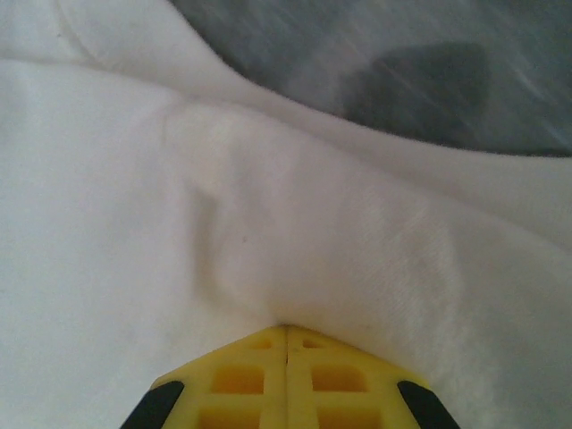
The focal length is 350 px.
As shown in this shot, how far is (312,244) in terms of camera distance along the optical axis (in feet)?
0.275

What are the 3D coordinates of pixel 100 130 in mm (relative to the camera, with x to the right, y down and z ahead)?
(-52, -22, 96)

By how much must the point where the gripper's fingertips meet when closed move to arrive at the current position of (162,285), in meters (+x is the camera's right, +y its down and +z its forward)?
(-0.039, -0.013, 0.011)

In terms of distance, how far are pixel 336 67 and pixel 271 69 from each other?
0.015 metres

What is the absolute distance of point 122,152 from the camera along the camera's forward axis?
9.5 centimetres

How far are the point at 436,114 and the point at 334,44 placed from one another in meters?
0.026

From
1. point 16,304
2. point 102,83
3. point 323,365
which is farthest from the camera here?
point 16,304

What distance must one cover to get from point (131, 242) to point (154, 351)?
0.038 meters

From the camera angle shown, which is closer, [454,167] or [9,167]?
[454,167]

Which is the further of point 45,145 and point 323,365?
point 45,145

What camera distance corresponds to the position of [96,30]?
3.44 inches

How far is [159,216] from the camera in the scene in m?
0.098

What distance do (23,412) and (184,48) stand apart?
0.159 meters

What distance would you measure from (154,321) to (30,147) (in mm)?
65

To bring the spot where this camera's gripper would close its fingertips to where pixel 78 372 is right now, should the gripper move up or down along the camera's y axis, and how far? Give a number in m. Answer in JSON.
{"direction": "down", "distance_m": 0.024}

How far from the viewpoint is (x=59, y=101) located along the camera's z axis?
9.7cm

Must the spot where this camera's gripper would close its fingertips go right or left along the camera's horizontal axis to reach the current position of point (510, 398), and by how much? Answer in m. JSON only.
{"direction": "right", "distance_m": 0.048}

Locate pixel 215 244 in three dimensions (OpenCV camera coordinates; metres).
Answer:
(-0.019, 0.009, 0.092)

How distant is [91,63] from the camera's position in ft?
0.297

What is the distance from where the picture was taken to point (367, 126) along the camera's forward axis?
75 mm

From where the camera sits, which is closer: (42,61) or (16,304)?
(42,61)

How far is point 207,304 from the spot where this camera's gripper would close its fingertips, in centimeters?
2.6

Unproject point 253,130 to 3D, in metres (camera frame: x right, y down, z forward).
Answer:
(-0.009, -0.019, 0.083)

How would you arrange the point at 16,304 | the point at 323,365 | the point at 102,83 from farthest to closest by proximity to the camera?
the point at 16,304, the point at 102,83, the point at 323,365

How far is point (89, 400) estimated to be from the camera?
13.0 centimetres

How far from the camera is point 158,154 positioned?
3.63 inches
